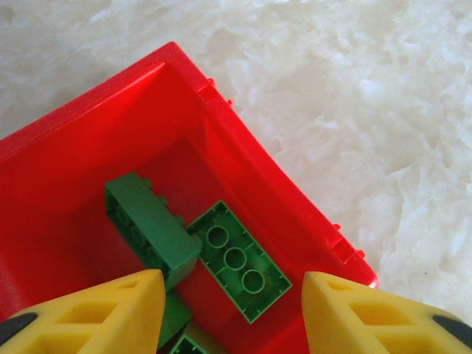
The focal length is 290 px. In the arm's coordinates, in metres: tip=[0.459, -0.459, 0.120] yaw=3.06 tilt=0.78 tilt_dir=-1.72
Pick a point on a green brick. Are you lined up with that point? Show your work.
Green brick: pixel (245, 271)
Spot straight below the gripper: (224, 282)
Gap right in the picture ≈ 0.012 m
Gap up in the picture ≈ 0.006 m
Picture right, in the arm's axes = (cos(yaw), sin(yaw)) = (cos(3.06), sin(3.06)) = (-0.997, 0.082)
Picture up, in the arm's axes = (-sin(yaw), cos(yaw)) = (-0.082, -0.997)
Move = gap right × picture right + gap up × picture up = 0.012 × (-0.997, 0.082) + 0.006 × (-0.082, -0.997) = (-0.012, -0.005) m
Target = tip + move = (0.459, -0.459) + (-0.012, -0.005) = (0.447, -0.464) m
Length of the move = √((-0.012)² + (-0.005)²) = 0.013 m
Lined up (within 0.02 m)? 0.013 < 0.02, so yes
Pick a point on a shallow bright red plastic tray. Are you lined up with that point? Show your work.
Shallow bright red plastic tray: pixel (159, 122)
Spot straight below the gripper: (224, 282)
Gap right in the picture ≈ -0.039 m
Gap up in the picture ≈ 0.089 m
Picture right, in the arm's axes = (cos(yaw), sin(yaw)) = (cos(3.06), sin(3.06)) = (-0.997, 0.082)
Picture up, in the arm's axes = (-sin(yaw), cos(yaw)) = (-0.082, -0.997)
Move = gap right × picture right + gap up × picture up = -0.039 × (-0.997, 0.082) + 0.089 × (-0.082, -0.997) = (0.032, -0.092) m
Target = tip + move = (0.459, -0.459) + (0.032, -0.092) = (0.491, -0.551) m
Length of the move = √(0.032² + (-0.092)²) = 0.097 m
Lined up (within 0.02 m)? 0.097 ≥ 0.02, so no
